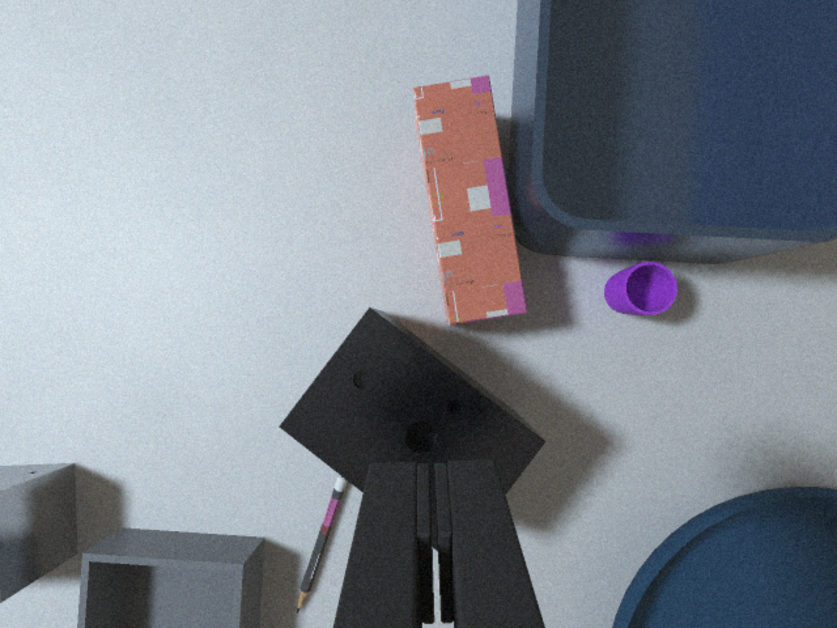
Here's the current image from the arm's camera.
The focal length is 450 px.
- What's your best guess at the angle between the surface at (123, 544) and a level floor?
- 90 deg
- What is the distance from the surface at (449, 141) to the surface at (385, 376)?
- 14 centimeters
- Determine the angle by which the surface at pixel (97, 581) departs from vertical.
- 0 deg
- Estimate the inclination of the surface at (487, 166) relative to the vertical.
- 90 deg
